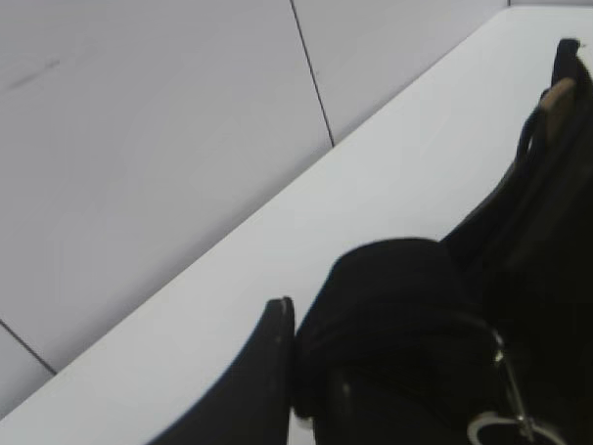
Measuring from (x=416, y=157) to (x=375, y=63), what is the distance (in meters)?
0.158

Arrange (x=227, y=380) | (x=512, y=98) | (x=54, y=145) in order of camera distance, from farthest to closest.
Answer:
1. (x=512, y=98)
2. (x=54, y=145)
3. (x=227, y=380)

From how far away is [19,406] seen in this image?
0.421 metres

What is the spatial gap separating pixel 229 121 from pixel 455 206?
242mm

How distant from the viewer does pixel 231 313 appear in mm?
434

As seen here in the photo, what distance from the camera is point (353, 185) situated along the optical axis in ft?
1.748

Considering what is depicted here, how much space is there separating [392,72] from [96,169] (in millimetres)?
409

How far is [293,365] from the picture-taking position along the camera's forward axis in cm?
9.7

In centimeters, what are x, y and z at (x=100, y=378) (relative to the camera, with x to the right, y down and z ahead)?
(-16.9, 13.4, 42.1)

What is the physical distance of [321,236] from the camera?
0.483 m

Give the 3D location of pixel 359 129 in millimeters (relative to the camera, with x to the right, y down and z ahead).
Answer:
(81, -120, 617)

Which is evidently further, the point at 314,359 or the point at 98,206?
the point at 98,206

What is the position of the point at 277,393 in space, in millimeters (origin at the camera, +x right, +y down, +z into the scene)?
(-3, 28, 79)

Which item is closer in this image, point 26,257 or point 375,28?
point 26,257

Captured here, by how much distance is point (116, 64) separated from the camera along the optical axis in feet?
1.330

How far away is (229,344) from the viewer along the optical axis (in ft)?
1.332

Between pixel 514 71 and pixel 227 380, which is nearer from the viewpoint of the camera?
pixel 227 380

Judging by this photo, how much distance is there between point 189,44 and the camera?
0.442 meters

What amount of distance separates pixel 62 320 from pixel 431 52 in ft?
1.892

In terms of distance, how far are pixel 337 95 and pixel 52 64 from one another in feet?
1.066

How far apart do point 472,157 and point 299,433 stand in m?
0.329

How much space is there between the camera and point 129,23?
0.403m

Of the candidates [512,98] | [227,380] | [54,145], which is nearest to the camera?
[227,380]
